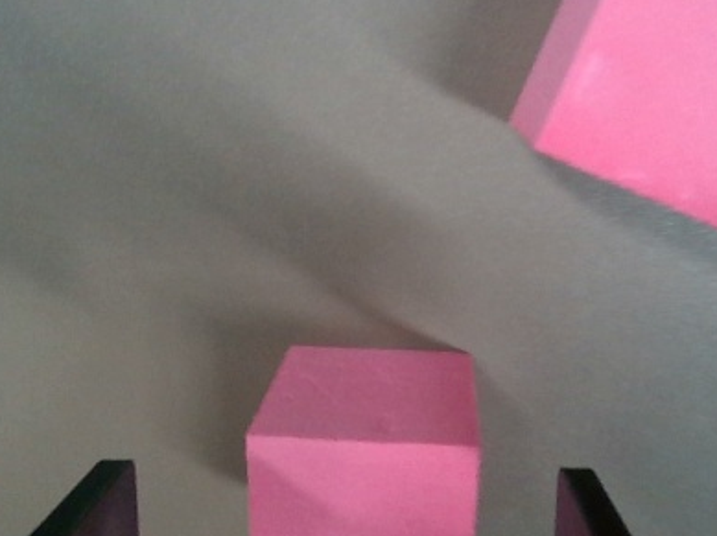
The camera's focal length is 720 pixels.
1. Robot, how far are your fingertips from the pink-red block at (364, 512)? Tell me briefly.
20 mm.
